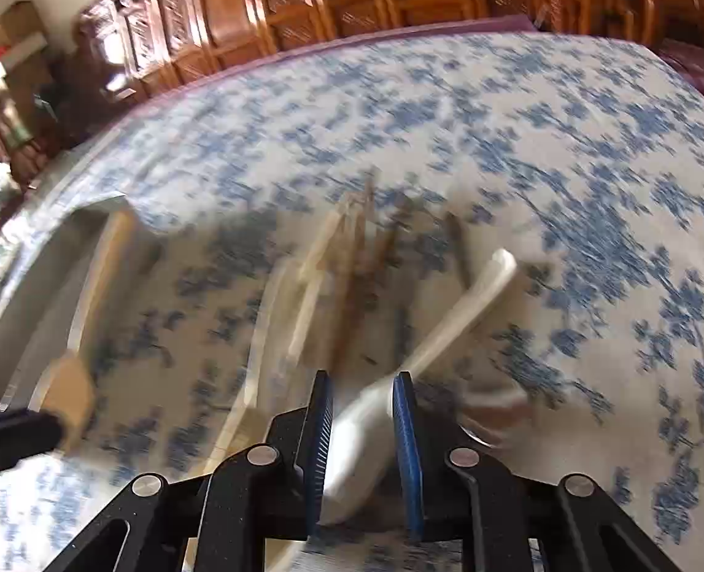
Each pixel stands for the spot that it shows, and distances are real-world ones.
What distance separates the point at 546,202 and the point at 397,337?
12.7cm

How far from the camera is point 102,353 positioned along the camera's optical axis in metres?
0.230

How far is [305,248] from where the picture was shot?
0.235m

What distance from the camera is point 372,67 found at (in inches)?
17.24

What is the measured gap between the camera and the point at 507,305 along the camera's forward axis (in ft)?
0.564

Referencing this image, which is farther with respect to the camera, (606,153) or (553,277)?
(606,153)

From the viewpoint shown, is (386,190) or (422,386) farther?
(386,190)

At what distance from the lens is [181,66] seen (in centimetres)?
123.7

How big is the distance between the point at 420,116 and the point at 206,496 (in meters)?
0.328

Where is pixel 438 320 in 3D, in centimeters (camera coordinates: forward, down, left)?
(17.7, 1.7, -4.1)

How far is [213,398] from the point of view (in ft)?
0.599

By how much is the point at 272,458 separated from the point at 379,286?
13.3cm

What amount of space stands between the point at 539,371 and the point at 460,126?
0.720 ft

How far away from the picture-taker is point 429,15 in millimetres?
923

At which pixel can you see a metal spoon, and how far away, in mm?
(494, 412), 140 mm

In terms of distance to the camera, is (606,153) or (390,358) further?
(606,153)

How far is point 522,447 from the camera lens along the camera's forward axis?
12.9 centimetres

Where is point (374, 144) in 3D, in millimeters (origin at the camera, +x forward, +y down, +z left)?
(298, -117, -18)
